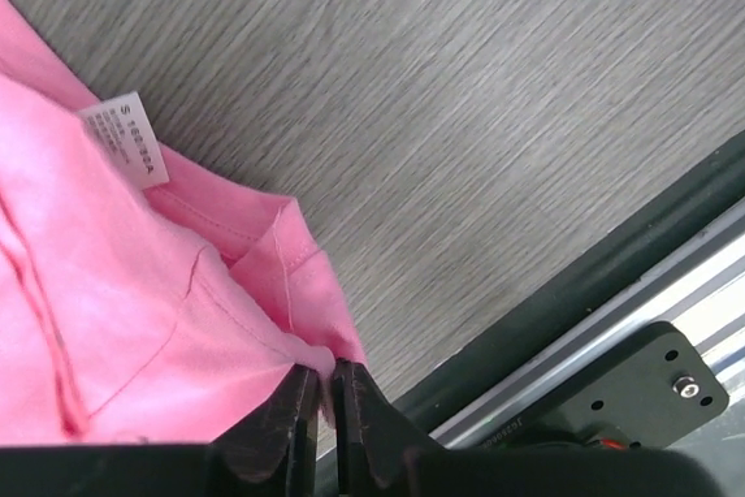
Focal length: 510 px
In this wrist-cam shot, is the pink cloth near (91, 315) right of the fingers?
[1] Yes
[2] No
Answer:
2
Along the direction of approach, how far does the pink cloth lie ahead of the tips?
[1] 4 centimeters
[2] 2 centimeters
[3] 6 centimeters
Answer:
1
